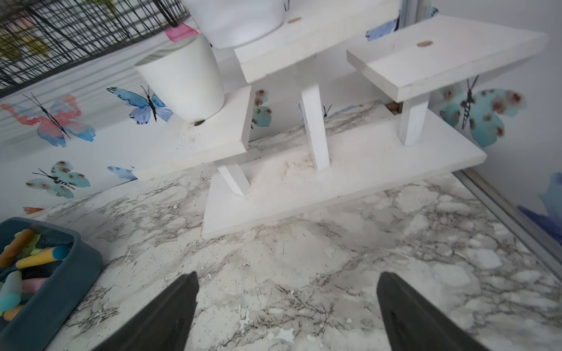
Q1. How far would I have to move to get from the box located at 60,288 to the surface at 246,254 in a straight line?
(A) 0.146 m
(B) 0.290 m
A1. B

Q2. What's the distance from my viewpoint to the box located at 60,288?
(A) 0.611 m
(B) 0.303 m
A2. B

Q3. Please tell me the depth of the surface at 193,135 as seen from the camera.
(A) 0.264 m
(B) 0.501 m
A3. A

